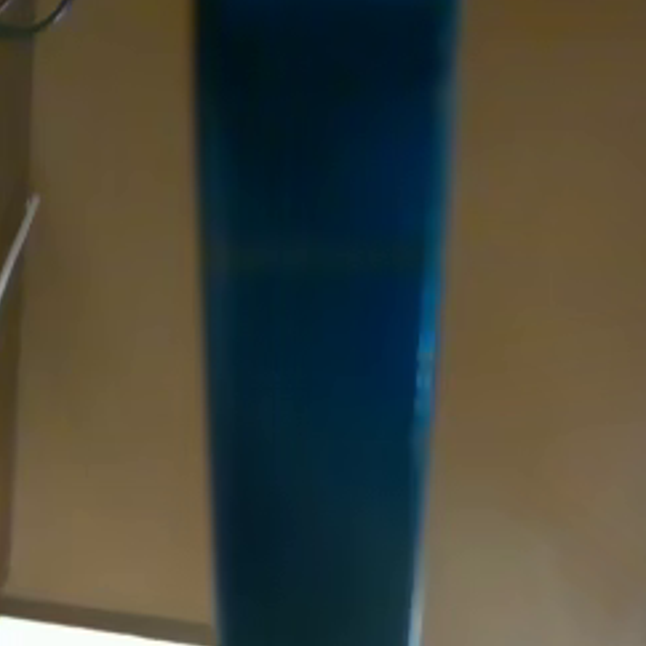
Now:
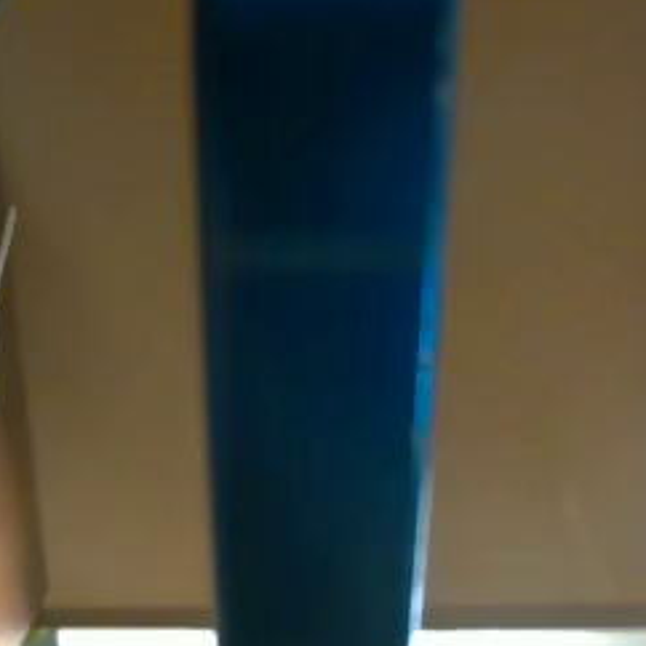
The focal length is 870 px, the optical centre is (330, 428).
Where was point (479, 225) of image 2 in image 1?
[488, 284]
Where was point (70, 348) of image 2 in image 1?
[70, 341]
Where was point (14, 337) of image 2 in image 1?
[16, 322]
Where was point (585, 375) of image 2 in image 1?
[569, 443]
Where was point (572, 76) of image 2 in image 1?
[598, 156]
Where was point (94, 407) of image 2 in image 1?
[85, 403]
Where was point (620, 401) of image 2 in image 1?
[599, 473]
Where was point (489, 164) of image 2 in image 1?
[507, 227]
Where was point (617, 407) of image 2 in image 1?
[595, 478]
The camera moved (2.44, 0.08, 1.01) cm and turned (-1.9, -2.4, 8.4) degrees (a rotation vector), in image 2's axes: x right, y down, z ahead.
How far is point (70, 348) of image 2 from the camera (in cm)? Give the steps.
Same point in image 1: (70, 341)
Lens distortion: small
Corrected for the turn = (70, 341) rotated by (1.9, 2.4, -8.4) degrees = (96, 349)
Shift in x = 96 - 70 = 26 px
Pixels from centre = 96 - 330 = -234 px
Depth = (focal length · move right - pixels from centre · move ahead) / shift = (870 · 2.44 - (-234) · 1.01) / 26 = (2122.8 - (-236.34)) / 26 = 2359.14 / 26 = 90.7 cm
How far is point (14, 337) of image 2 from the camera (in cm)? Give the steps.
Same point in image 1: (16, 322)
Lens distortion: small
Corrected for the turn = (16, 322) rotated by (1.9, 2.4, -8.4) degrees = (41, 338)
Shift in x = 41 - 14 = 27 px
Pixels from centre = 41 - 330 = -289 px
Depth = (focal length · move right - pixels from centre · move ahead) / shift = (870 · 2.44 - (-289) · 1.01) / 27 = (2122.8 - (-291.89)) / 27 = 2414.69 / 27 = 89.4 cm
